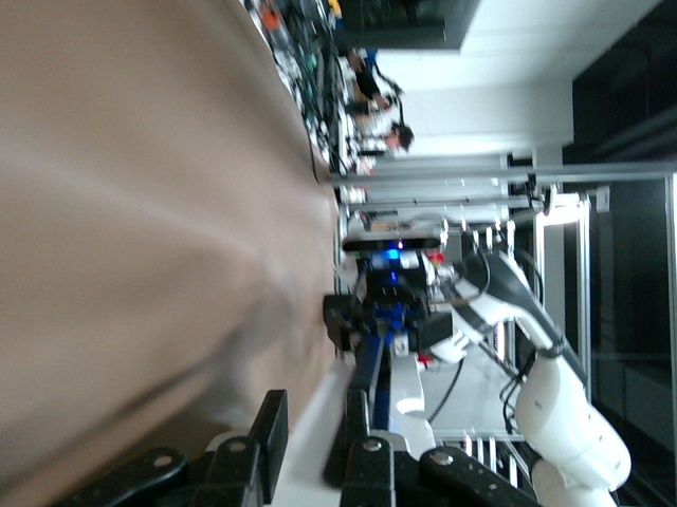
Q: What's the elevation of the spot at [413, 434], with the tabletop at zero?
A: 19.4 cm
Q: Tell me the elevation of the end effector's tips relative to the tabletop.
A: 15.4 cm
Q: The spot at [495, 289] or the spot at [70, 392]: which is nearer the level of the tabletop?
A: The spot at [70, 392]
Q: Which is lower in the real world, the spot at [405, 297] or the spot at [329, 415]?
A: The spot at [329, 415]
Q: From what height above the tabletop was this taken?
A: 18.1 cm
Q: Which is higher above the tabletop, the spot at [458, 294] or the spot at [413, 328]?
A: The spot at [458, 294]
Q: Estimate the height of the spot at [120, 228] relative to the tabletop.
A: 0.0 cm
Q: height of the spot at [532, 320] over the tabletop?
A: 39.0 cm
